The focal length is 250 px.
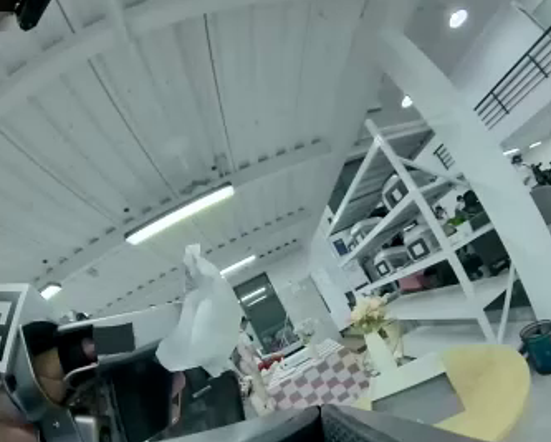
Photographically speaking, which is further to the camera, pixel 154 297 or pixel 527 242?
pixel 154 297

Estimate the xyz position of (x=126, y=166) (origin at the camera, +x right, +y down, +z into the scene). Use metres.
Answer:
(-1.315, -0.521, 2.188)

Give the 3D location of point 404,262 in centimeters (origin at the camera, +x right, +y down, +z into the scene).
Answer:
(122.9, 35.8, 216.8)

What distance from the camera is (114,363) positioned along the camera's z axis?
0.144 m

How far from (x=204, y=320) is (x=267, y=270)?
5605 millimetres

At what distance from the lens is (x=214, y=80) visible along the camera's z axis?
1.915 metres

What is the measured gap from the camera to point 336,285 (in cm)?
526.1

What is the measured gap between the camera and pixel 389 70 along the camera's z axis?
1.792 metres

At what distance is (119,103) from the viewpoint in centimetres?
169.5

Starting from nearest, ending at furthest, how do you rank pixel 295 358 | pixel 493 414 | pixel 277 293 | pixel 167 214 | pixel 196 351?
pixel 196 351, pixel 493 414, pixel 295 358, pixel 167 214, pixel 277 293

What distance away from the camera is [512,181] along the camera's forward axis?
1200mm

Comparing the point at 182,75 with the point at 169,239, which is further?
the point at 169,239

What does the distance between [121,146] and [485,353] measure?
261.9 centimetres

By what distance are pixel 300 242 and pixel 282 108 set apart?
12.137 feet

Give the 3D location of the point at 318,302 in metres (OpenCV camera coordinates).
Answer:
(0.934, 1.789, 5.306)

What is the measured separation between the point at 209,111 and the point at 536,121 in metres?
7.768

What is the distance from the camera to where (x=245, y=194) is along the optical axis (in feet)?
11.747

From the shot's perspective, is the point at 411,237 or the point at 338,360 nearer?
the point at 338,360

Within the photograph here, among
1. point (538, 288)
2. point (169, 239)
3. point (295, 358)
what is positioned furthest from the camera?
point (169, 239)

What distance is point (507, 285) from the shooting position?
1.201 meters

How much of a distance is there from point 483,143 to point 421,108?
526 millimetres

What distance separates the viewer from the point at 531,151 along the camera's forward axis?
556.7cm

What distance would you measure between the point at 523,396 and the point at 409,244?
169.7 centimetres
